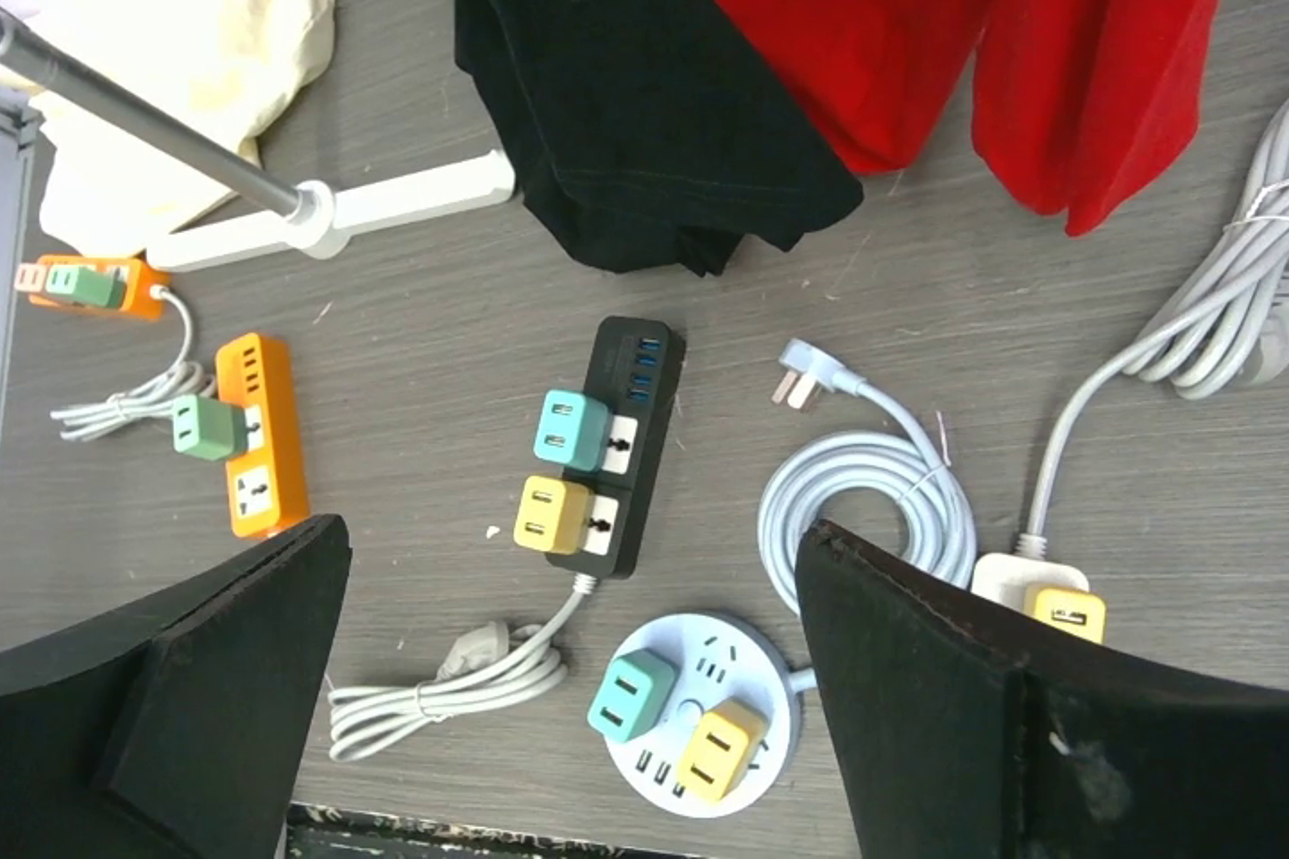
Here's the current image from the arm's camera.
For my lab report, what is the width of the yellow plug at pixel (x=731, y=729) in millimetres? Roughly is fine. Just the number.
29

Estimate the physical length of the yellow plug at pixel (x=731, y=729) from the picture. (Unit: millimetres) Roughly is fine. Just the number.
49

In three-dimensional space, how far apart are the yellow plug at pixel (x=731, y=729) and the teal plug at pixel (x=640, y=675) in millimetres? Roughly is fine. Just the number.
51

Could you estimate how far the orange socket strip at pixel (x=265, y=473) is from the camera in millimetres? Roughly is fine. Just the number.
580

